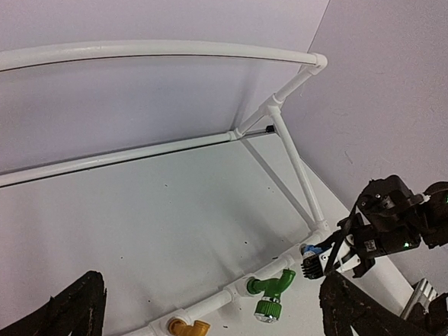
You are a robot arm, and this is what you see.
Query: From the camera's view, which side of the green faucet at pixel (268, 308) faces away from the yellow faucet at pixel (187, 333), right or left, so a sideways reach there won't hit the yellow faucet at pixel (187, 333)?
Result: Right
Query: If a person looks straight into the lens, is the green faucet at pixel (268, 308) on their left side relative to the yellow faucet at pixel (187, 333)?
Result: Yes
